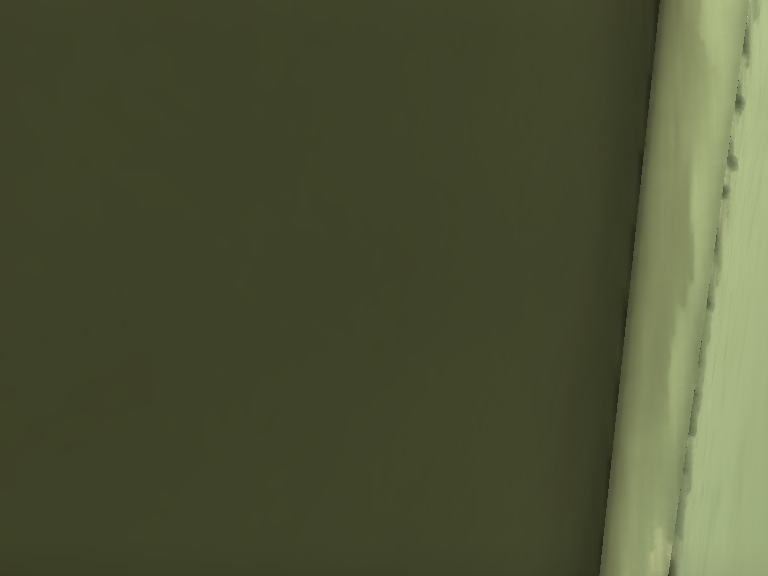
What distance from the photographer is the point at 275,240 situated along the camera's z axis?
5.64 inches

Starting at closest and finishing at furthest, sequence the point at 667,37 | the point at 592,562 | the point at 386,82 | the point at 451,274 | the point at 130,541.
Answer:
the point at 130,541 → the point at 386,82 → the point at 451,274 → the point at 667,37 → the point at 592,562

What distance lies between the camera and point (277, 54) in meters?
0.136

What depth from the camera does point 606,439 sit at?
0.839m

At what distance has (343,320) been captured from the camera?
17.5 cm

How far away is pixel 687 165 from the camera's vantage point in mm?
782

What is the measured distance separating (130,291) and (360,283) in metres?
0.088

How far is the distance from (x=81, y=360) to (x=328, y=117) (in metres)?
0.103

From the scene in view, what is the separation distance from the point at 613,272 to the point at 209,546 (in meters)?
0.684

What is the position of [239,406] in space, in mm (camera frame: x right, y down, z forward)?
(-43, 35, 139)

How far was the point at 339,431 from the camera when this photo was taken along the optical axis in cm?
18.1

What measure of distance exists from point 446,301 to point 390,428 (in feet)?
0.236

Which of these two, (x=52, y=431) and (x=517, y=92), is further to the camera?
(x=517, y=92)

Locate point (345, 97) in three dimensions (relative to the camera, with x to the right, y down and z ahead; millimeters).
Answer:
(-13, -66, 162)

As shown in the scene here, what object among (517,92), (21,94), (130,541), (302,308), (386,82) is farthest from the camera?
(517,92)

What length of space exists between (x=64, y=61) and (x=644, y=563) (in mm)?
1191

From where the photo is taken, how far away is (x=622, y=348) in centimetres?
88.0

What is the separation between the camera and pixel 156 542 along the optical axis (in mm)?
122

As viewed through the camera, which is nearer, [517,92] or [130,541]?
[130,541]

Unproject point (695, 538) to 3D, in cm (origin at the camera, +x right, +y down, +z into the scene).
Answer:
(14.3, 11.5, 21.4)

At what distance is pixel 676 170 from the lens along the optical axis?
79.2cm

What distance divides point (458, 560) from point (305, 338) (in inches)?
8.92

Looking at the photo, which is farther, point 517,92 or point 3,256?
point 517,92
